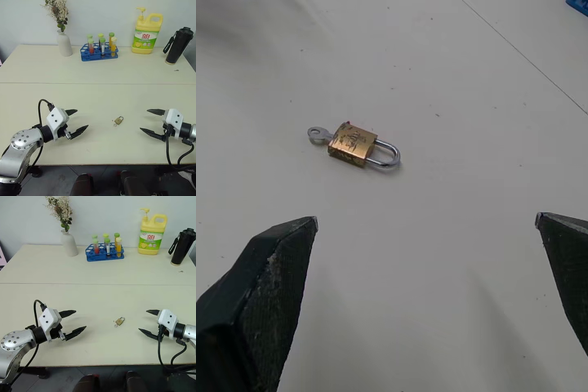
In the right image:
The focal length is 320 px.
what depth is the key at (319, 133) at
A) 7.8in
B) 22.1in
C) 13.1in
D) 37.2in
A
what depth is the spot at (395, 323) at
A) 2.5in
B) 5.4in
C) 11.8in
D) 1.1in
B
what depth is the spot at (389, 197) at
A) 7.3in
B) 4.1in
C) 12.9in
A
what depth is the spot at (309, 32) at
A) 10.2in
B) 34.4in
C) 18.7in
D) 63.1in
A
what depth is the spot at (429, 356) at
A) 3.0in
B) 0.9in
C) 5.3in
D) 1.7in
C
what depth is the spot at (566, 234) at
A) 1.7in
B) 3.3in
B
